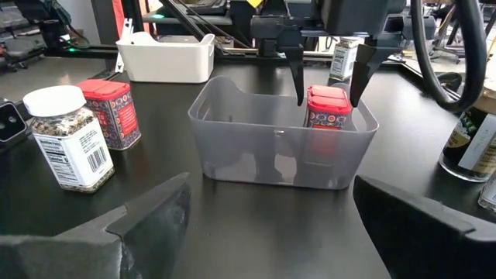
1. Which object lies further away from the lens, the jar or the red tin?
red tin
